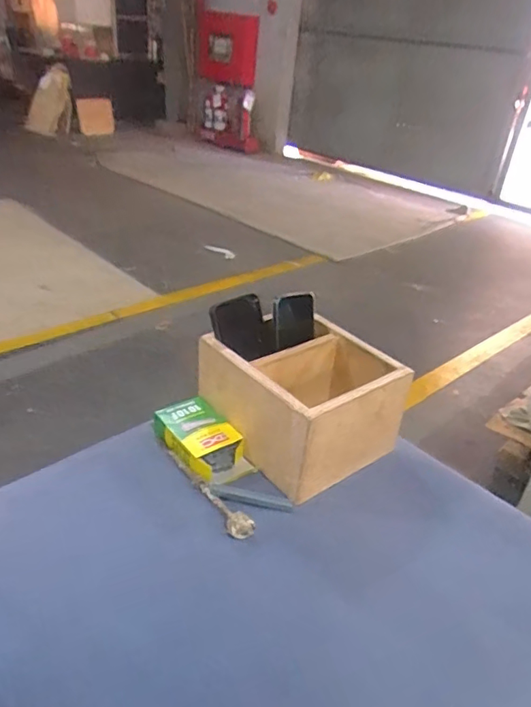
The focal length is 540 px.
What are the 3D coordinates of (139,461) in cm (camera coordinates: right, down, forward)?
(-16.0, 13.7, 68.1)

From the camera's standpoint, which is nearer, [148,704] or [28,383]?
[148,704]

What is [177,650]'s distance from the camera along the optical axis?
472 millimetres

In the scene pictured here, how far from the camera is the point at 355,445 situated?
0.683 metres

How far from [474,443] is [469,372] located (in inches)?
23.09

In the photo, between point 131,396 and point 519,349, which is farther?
point 519,349

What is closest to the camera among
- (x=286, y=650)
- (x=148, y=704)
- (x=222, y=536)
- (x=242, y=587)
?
(x=148, y=704)

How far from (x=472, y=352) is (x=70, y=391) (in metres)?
1.851

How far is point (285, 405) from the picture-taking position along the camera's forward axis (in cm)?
61.4

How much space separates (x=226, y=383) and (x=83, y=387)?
5.114ft

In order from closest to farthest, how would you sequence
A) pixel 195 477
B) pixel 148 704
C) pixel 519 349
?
pixel 148 704
pixel 195 477
pixel 519 349

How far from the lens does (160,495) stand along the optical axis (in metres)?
0.634

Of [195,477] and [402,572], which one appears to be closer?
[402,572]

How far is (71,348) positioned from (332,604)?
2038mm

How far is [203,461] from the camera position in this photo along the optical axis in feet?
2.194

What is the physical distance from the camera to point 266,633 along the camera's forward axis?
50.0 centimetres

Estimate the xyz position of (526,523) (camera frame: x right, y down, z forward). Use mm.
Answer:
(315, 206, 650)

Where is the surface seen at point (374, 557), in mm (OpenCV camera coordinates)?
(119, 223, 587)

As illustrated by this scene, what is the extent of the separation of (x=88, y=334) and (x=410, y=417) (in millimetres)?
1457

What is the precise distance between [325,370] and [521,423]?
1452 mm

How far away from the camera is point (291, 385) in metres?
0.734

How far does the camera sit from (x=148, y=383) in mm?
2169

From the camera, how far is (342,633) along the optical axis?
20.01 inches
